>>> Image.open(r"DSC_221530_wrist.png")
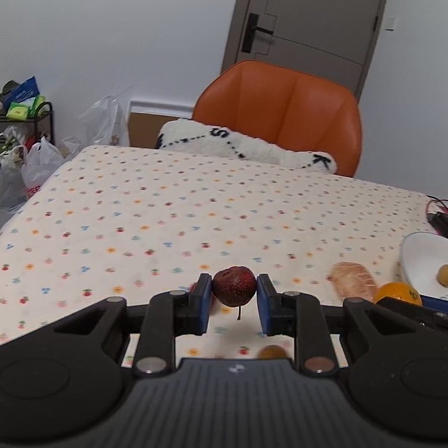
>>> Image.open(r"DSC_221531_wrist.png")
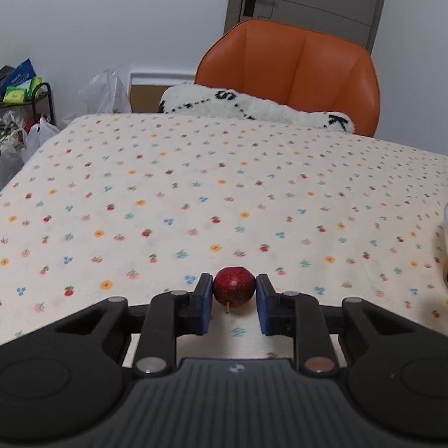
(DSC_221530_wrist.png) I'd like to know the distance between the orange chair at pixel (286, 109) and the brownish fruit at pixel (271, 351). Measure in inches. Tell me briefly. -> I'd say 28.7 inches.
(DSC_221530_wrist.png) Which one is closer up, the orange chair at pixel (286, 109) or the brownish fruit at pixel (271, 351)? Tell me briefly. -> It looks like the brownish fruit is nearer.
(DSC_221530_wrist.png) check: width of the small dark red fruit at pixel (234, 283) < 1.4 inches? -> Yes.
